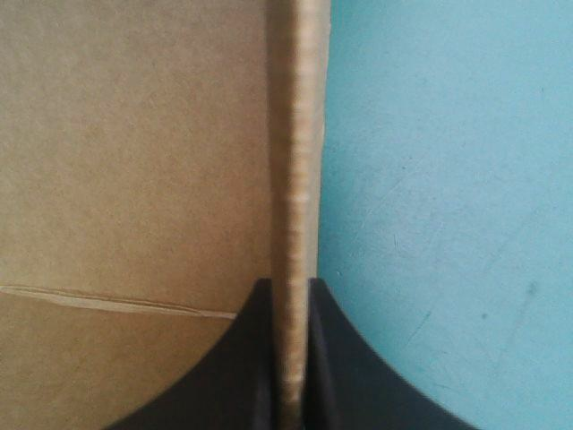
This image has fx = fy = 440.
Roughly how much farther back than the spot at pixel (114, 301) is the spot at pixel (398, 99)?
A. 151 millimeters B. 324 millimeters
A.
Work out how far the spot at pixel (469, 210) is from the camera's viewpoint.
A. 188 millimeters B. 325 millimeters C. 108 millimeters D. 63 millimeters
B.
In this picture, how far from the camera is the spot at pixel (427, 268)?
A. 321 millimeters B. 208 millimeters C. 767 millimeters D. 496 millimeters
A.
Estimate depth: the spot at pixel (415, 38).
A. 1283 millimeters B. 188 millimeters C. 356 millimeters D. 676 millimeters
C.
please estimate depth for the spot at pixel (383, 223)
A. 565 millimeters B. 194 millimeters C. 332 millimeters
C.
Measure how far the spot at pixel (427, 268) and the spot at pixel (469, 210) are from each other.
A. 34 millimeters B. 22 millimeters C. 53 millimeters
C.
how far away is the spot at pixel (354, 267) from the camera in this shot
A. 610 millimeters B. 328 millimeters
B.
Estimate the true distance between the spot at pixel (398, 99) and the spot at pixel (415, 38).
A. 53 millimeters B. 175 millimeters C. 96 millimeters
A.
